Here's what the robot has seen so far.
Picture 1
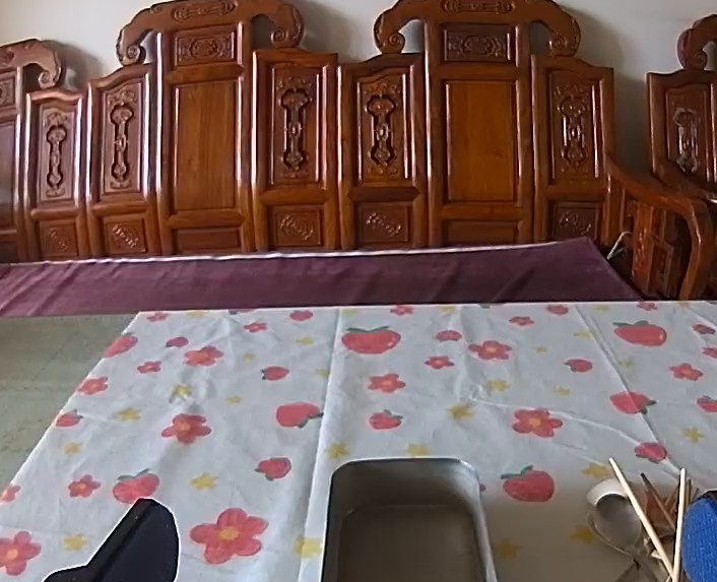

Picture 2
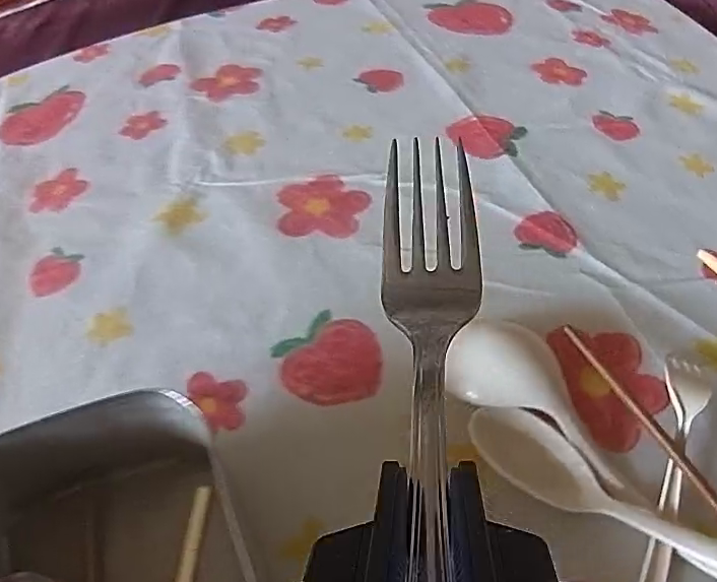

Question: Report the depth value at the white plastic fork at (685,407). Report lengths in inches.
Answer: 9.6

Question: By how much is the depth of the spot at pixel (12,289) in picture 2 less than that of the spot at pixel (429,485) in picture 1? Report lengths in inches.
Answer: 7.5

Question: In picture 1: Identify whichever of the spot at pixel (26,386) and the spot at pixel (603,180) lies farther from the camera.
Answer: spot at pixel (603,180)

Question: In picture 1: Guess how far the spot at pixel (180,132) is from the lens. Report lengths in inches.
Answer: 62.3

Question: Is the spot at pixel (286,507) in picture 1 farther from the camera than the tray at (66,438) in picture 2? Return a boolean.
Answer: true

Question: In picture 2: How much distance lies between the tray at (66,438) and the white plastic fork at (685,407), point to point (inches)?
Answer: 10.3

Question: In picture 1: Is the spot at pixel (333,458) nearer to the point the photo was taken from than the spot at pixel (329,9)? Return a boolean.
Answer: true

